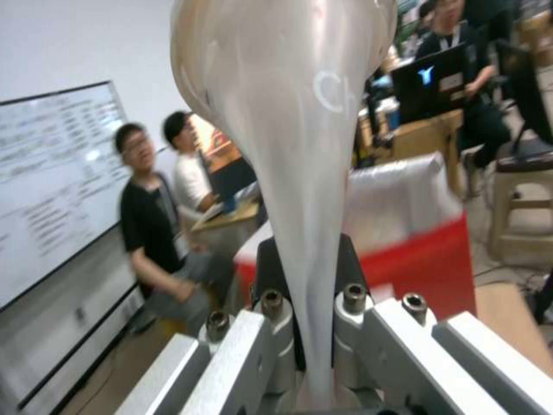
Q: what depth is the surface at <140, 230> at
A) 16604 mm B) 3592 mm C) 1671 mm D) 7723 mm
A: C)
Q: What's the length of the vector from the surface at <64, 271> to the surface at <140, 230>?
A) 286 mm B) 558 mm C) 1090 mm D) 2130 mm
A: C)
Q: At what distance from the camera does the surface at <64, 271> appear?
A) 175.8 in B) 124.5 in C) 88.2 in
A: C)
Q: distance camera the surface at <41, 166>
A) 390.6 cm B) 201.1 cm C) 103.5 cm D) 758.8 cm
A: B)
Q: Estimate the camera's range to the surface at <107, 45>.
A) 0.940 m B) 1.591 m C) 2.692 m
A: C)
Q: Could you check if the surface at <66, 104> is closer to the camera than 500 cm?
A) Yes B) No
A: A)
